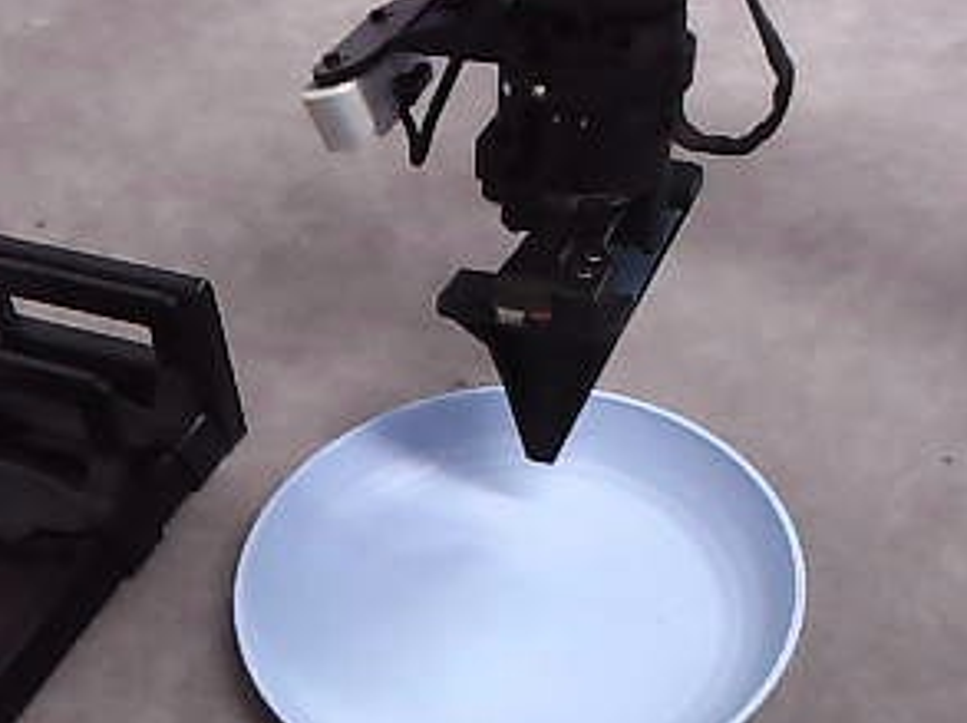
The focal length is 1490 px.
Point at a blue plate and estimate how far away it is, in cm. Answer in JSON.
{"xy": [493, 632], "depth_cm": 53.8}
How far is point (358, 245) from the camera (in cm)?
71.4
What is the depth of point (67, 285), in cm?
58.9
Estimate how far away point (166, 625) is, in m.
0.558
